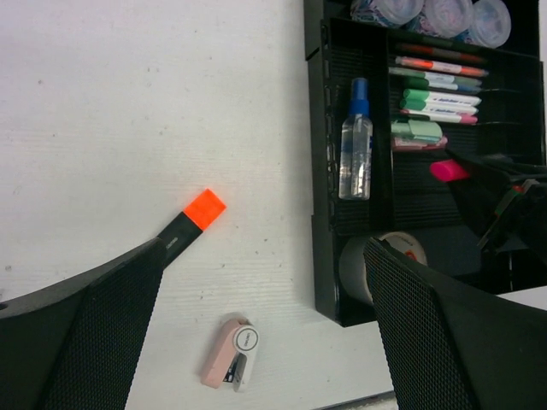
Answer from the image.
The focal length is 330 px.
What's the depth to the orange-capped highlighter at (198, 215) (inches)? Roughly is fine.
12 in
Approach-axis distance from fingertips to the blue-capped bottle, please. I need it in inches. Roughly is fine.
8 in
Compared with the jaws, is the blue-capped bottle on the left or the right?
Right
Is the orange-capped highlighter at (198, 215) on the gripper's right or left side?
Left
